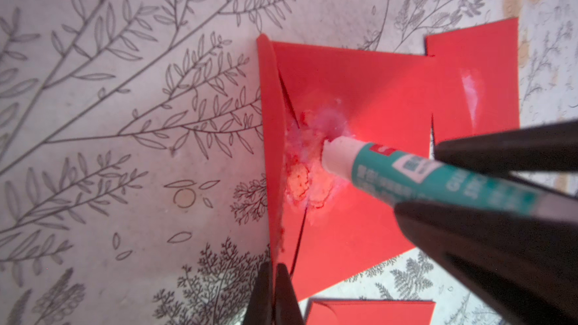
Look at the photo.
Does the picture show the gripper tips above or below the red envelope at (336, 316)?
above
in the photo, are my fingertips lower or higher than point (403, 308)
higher
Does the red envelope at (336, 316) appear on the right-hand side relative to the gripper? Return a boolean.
true
